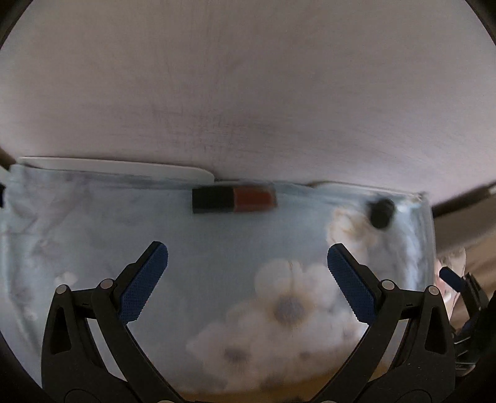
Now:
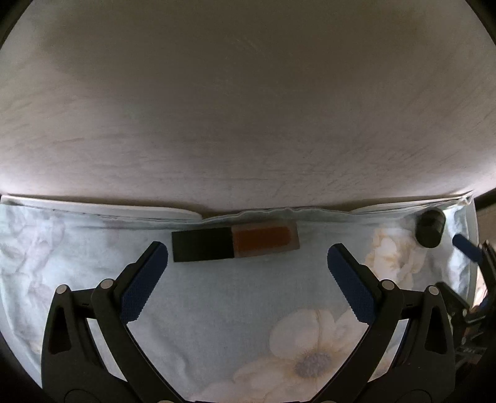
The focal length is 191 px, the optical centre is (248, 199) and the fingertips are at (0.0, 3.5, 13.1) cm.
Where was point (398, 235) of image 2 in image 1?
[353, 215]
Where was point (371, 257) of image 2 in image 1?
[331, 227]
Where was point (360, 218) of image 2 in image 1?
[321, 196]
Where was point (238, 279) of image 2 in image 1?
[234, 229]
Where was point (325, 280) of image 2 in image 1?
[295, 237]
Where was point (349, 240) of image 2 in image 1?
[314, 212]
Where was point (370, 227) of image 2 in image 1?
[330, 204]
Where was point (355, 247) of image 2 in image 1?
[318, 218]
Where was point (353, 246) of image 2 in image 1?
[317, 217]
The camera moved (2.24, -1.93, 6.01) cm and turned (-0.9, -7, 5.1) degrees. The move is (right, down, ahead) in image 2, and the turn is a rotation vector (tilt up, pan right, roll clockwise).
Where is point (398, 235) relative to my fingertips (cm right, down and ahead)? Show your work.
Same point in image 1: (353, 215)
Lens distortion: too large to triangulate
Depth ≈ 12.6 cm
Right of the camera ≈ 13.1 cm
Down from the camera ≈ 3.2 cm
Offset = (right, down, depth) - fingertips = (13.1, 3.2, 12.6) - (0.0, 3.5, 13.1) = (13.1, -0.3, -0.5) cm
If I closed now, would that point be between the fingertips? no
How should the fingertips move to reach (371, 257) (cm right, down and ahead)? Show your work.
Same point in image 1: (331, 227)
Lens distortion: too large to triangulate
Depth ≈ 12.1 cm
Right of the camera ≈ 9.6 cm
Down from the camera ≈ 4.5 cm
Offset = (right, down, depth) - fingertips = (9.6, 4.5, 12.1) - (0.0, 3.5, 13.1) = (9.6, 1.0, -1.0) cm
If I closed now, would that point be between the fingertips? no
